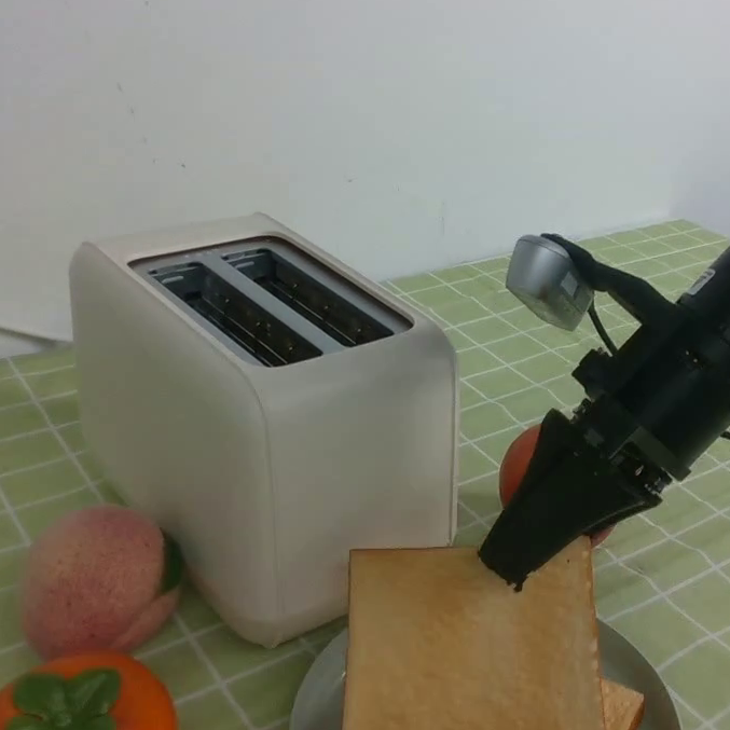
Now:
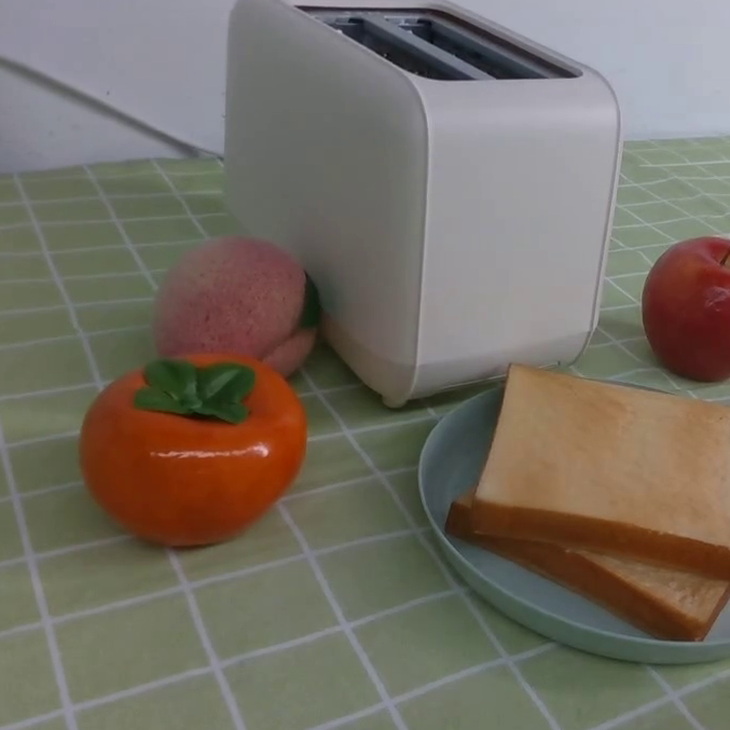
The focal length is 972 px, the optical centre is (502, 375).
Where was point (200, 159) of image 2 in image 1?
[56, 350]
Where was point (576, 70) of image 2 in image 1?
[407, 315]
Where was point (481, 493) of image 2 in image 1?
out of view
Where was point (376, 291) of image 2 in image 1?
[235, 554]
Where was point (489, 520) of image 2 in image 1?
out of view
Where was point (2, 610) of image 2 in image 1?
out of view
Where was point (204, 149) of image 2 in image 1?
[59, 339]
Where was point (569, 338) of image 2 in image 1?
hidden
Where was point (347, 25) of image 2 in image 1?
[187, 270]
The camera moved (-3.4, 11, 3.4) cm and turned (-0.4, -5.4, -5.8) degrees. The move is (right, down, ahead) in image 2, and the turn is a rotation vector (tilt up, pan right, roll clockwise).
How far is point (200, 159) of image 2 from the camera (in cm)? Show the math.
Match in image 1: (56, 350)
Lens distortion: small
Without the rotation = (56, 350) rotated by (0.4, 5.4, 5.8) degrees = (167, 305)
Parallax in y = 305 − 159 = 146 px
Pixels from centre = 305 − 375 = -70 px
Depth = (focal length × move down − pixels from centre × move ahead) / parallax = (972 × 11 − (-70) × 3.4) / 146 = (10692 − (-238)) / 146 = 10930 / 146 = 74.9 cm
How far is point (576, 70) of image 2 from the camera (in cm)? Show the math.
Match in image 1: (407, 315)
Lens distortion: small
Without the rotation = (407, 315) rotated by (0.4, 5.4, 5.8) degrees = (506, 304)
Parallax in y = 304 − 70 = 234 px
Pixels from centre = 304 − 375 = -71 px
Depth = (focal length × move down − pixels from centre × move ahead) / parallax = (972 × 11 − (-71) × 3.4) / 234 = (10692 − (-241.4)) / 234 = 10933.4 / 234 = 46.7 cm
